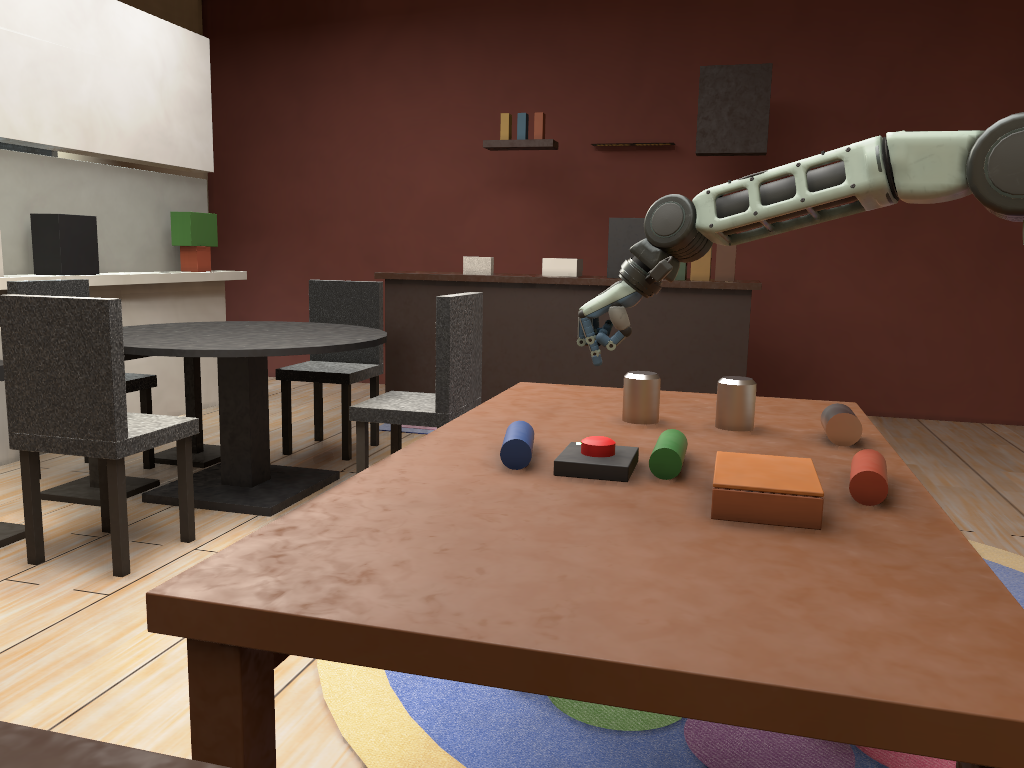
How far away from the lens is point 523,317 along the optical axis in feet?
16.665

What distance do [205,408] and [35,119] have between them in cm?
218.1

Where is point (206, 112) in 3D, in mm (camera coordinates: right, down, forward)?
(-2121, -1885, 5758)

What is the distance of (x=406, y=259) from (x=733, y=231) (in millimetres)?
5925

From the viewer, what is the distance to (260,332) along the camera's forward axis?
3.827 metres

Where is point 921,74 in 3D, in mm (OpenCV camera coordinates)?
(2811, -2124, 5694)

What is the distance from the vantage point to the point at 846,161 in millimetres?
1011

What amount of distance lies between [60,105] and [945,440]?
5.625m

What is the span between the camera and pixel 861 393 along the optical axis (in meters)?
6.091

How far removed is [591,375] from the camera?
5020 millimetres

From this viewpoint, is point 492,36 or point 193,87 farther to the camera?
point 492,36

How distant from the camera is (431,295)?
5.215 meters

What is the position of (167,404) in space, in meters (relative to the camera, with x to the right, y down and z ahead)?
(-2.265, 0.135, 5.454)

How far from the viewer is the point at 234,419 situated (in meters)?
3.770

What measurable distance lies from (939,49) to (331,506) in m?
6.070

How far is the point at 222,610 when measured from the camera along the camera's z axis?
2.488 ft

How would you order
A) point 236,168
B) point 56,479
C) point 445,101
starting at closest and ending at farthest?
point 56,479 < point 445,101 < point 236,168

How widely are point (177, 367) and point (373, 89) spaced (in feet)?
9.202

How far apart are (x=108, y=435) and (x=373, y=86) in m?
4.754

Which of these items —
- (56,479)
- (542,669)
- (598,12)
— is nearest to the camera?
(542,669)

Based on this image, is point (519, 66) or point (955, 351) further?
point (519, 66)

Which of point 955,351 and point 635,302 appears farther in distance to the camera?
point 955,351

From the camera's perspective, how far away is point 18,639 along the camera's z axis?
93.67 inches
